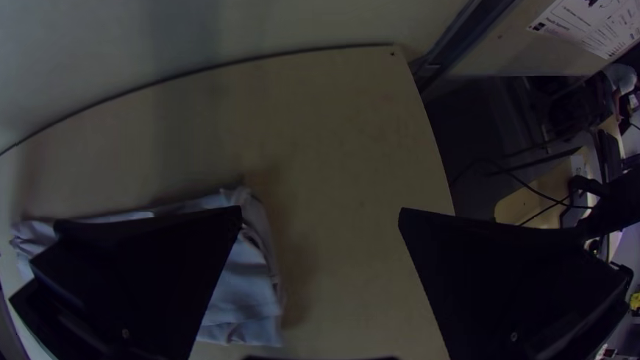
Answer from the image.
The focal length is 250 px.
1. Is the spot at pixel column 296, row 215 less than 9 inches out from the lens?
No
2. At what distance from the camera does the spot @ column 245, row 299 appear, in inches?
About 10.8 inches
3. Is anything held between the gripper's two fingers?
No, nothing is visible between them
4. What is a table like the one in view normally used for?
Supporting objects or work
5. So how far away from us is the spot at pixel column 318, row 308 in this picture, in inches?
About 12.3 inches
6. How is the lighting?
The image is dim, with the gripper and right side in deep shadow.
